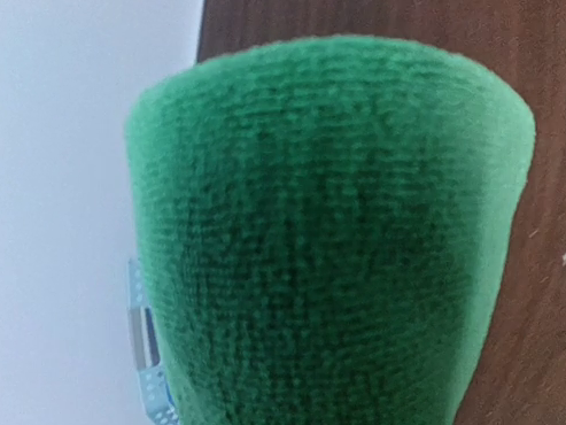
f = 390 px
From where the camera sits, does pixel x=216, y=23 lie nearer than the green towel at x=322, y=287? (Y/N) N.
